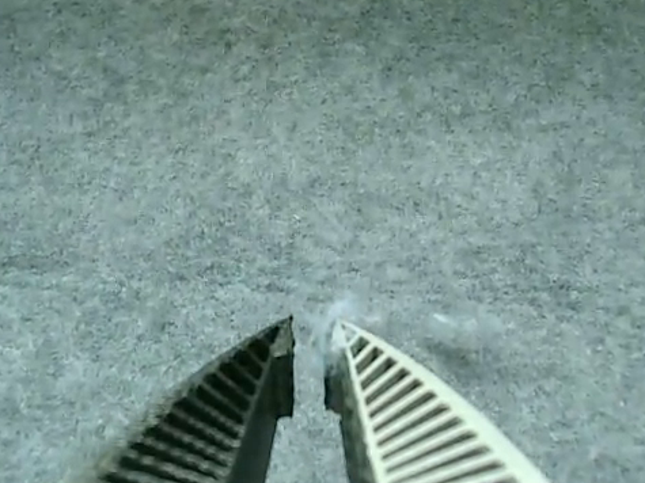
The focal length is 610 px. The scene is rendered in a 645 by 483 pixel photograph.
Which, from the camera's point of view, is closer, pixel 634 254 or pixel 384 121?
pixel 634 254

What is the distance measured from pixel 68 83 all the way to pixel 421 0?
14.5 centimetres

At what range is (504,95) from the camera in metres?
0.231

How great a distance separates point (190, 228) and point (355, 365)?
11.3 centimetres

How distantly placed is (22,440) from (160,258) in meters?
0.069

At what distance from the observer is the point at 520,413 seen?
0.184 m

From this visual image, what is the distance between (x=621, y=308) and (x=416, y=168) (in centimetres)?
8.1

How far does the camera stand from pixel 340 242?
209mm

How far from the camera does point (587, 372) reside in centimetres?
18.8

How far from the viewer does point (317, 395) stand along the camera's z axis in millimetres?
187

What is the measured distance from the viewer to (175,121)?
23.3 centimetres

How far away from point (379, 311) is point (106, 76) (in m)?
0.143

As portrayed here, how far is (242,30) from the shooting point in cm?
25.0

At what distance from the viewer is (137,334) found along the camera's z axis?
0.199m

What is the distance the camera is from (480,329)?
195mm

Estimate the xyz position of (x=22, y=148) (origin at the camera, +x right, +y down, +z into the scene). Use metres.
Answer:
(-0.112, -0.035, 0.232)

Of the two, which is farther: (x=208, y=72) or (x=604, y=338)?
(x=208, y=72)

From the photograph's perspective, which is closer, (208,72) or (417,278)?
(417,278)

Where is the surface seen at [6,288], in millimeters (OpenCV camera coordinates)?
(-107, 16, 209)

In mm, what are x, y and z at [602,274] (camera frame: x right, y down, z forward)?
(91, 11, 200)

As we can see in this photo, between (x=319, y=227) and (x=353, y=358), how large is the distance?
0.097 metres
